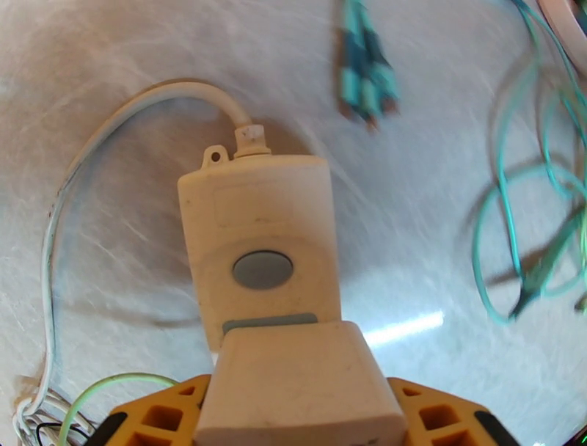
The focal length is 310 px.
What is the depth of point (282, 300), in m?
0.103
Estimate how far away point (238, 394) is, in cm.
6.7
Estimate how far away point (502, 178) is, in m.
0.125
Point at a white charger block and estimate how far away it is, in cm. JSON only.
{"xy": [307, 384], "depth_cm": 7.1}
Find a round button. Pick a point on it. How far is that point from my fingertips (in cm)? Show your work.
Where the fingertips would meet: pixel (303, 386), depth ≈ 9.0 cm
Round button: pixel (261, 270), depth ≈ 10.0 cm
Ahead = object depth − fingertip depth = 10.0 − 9.0 = 1.0 cm
Right of the fingertips ≈ -1.4 cm
Down from the fingertips ≈ -3.7 cm
Straight-line distance = √(ahead² + right² + down²) = √(1.0² + (-1.4)² + (-3.7)²) = 4.1 cm
